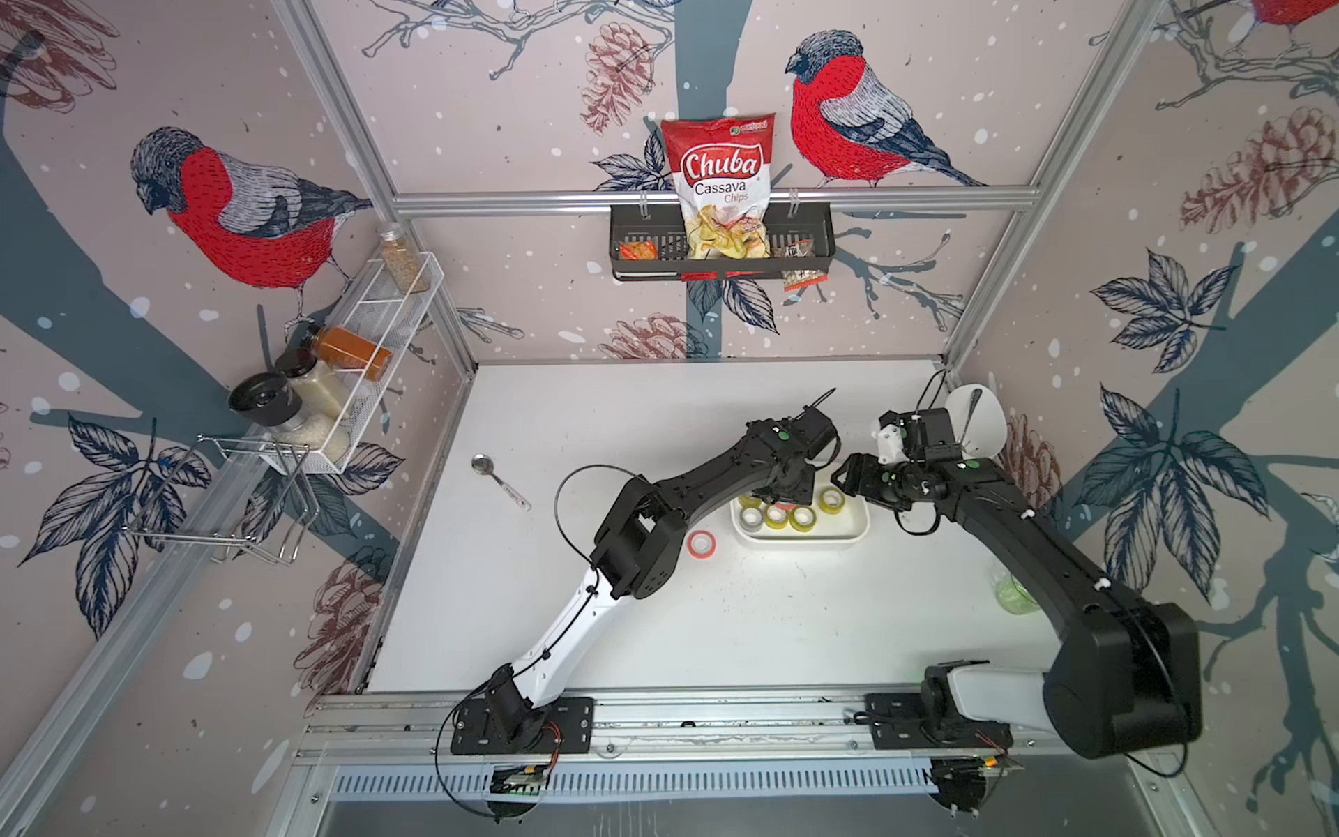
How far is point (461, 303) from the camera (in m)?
1.142
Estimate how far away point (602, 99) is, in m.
0.845
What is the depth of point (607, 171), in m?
0.937
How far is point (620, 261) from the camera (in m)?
0.925
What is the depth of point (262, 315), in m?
0.696
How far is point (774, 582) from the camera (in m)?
0.888
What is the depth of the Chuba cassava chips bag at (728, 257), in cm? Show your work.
Physical size ≈ 14.5 cm
Endpoints: (687, 260), (770, 254)
Size in pixels = √((770 - 687)² + (260 - 254)²) = 83 px
Focal length ≈ 510 px
Depth = focal length × physical size / size in pixels = 510 × 14.5 / 83 = 89.1 cm
